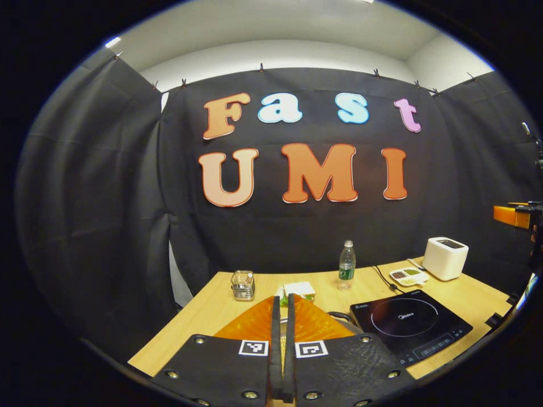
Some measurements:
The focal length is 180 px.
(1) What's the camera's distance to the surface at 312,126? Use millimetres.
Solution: 797 mm
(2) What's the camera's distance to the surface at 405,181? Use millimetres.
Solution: 727 mm
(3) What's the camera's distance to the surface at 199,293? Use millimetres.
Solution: 608 mm
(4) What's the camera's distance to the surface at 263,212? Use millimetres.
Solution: 879 mm
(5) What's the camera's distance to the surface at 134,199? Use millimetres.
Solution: 711 mm
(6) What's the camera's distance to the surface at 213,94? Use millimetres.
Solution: 868 mm
